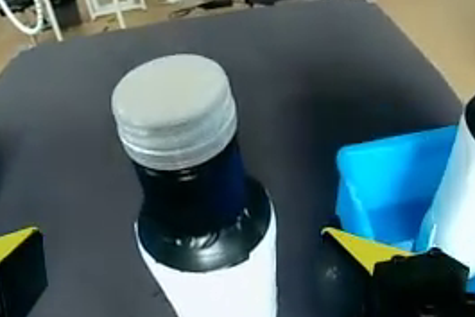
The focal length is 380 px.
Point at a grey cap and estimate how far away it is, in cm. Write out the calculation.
Position in the image: (172, 106)
Edges: (117, 128), (231, 97)
Apparent size = √((231 − 117)² + (128 − 97)²) = 118 px
Physical size ≈ 3.7 cm
Distance from the camera = focal length × physical size / apparent size = 380 × 3.7 / 118 = 11.9 cm
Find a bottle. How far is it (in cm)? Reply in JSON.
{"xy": [205, 226], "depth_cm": 13.7}
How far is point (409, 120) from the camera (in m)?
0.36
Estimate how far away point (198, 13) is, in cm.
263.7
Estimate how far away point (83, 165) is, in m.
0.40
